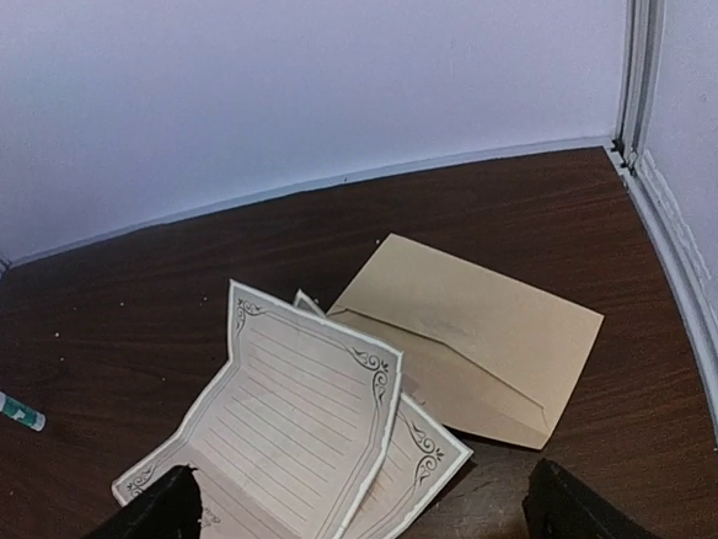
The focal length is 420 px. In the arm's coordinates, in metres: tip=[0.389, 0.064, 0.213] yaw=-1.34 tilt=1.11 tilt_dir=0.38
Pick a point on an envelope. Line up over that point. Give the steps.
Envelope: pixel (494, 347)
Where the gripper would land: (449, 529)
Offset right in the picture ~ 0.050 m
Offset up in the picture ~ 0.134 m
Picture right, in the arm's axes = (cos(yaw), sin(yaw)) = (cos(-1.34), sin(-1.34)) = (0.229, -0.973)
Picture up, in the arm's axes = (-sin(yaw), cos(yaw)) = (0.973, 0.229)
Move = offset right * picture right + offset up * picture up = 0.050 * (0.229, -0.973) + 0.134 * (0.973, 0.229) = (0.142, -0.018) m
Goal = tip + move = (0.389, 0.064) + (0.142, -0.018) = (0.531, 0.046) m
Length of the move = sqrt(0.142**2 + (-0.018)**2) = 0.143 m
Lined up already (within 0.02 m)? 0.143 >= 0.02, so no
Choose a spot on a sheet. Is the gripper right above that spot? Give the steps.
Sheet: pixel (284, 438)
Where the gripper would land: (449, 529)
Offset right in the picture ~ -0.124 m
Offset up in the picture ~ 0.077 m
Picture right, in the arm's axes = (cos(yaw), sin(yaw)) = (cos(-1.34), sin(-1.34)) = (0.229, -0.973)
Picture up, in the arm's axes = (-sin(yaw), cos(yaw)) = (0.973, 0.229)
Move = offset right * picture right + offset up * picture up = -0.124 * (0.229, -0.973) + 0.077 * (0.973, 0.229) = (0.047, 0.138) m
Goal = tip + move = (0.389, 0.064) + (0.047, 0.138) = (0.436, 0.202) m
Length of the move = sqrt(0.047**2 + 0.138**2) = 0.146 m
Lined up (within 0.02 m)? 0.146 >= 0.02, so no
